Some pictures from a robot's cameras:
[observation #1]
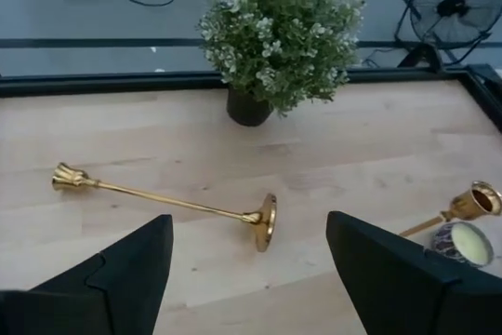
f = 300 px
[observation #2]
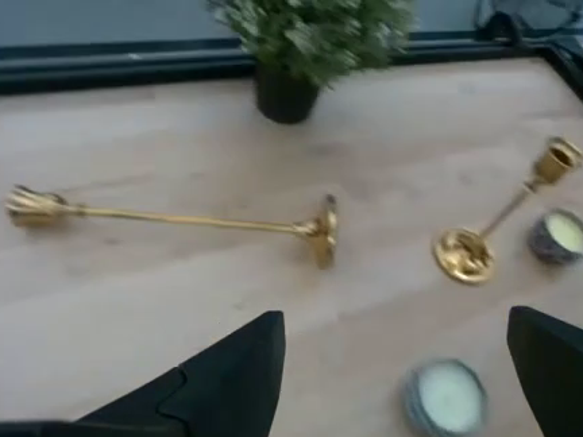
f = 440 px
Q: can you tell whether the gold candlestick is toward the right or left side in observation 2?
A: right
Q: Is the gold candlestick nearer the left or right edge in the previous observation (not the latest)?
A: left
